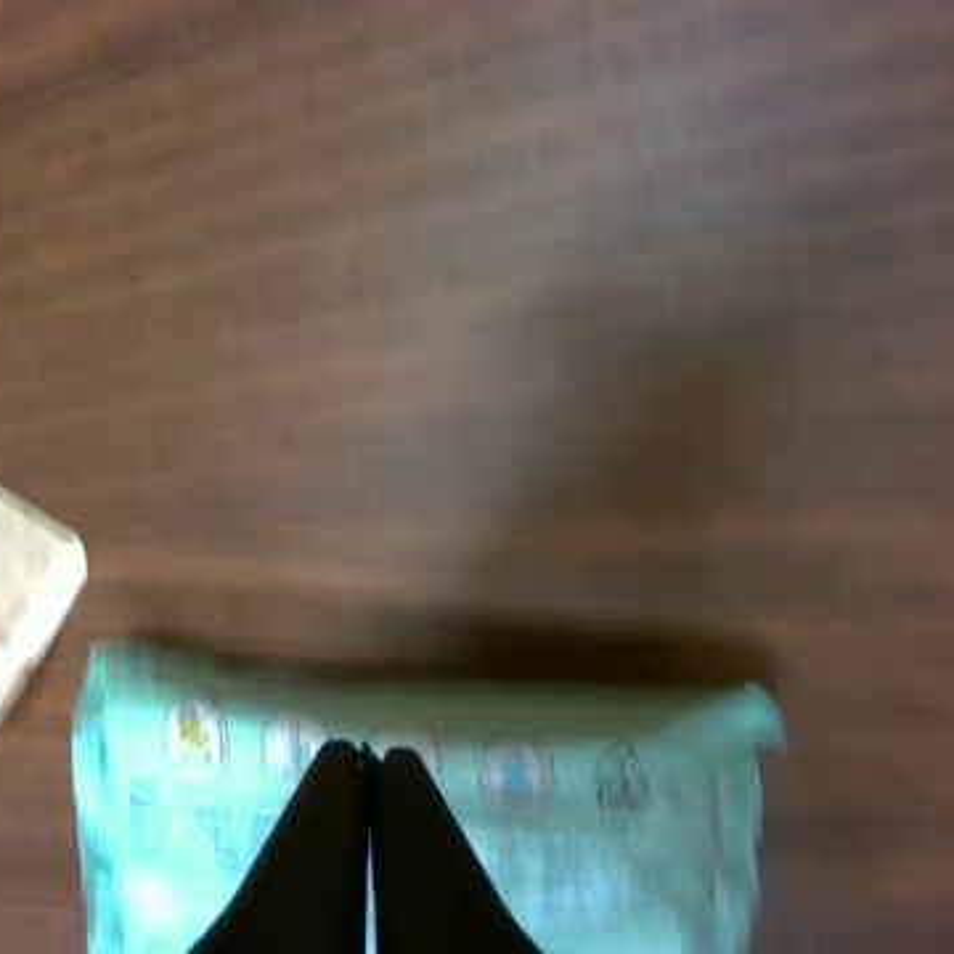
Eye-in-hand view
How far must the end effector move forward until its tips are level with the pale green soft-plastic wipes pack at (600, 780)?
~3.4 centimetres
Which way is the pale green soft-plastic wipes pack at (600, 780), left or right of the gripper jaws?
right
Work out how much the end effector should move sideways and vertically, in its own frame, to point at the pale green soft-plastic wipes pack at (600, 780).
right 3.6 centimetres and down 3.2 centimetres
